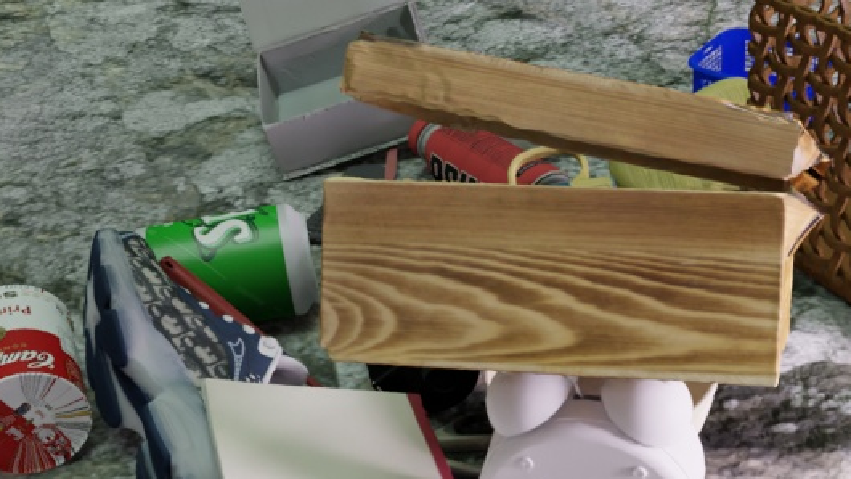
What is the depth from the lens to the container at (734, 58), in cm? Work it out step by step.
Edges: (692, 85), (812, 86)
Physical span across the line of sight ≈ 10.7 cm
Apparent span = √((812 − 692)² + (86 − 85)²) = 120 px
Focal length ≈ 1470 px
Depth = focal length × physical span / apparent span = 1470 × 10.7 / 120 = 131.1 cm
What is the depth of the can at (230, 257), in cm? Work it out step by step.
Edges: (141, 234), (308, 234)
Physical span across the line of sight ≈ 12.9 cm
Apparent span = 308 − 141 = 167 px
Depth = focal length × physical span / apparent span = 1470 × 12.9 / 167 = 113.6 cm
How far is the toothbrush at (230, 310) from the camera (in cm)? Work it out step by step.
Edges: (161, 259), (319, 382)
Physical span across the line of sight ≈ 14.4 cm
Apparent span = √((319 − 161)² + (382 − 259)²) = 200 px
Depth = focal length × physical span / apparent span = 1470 × 14.4 / 200 = 105.8 cm
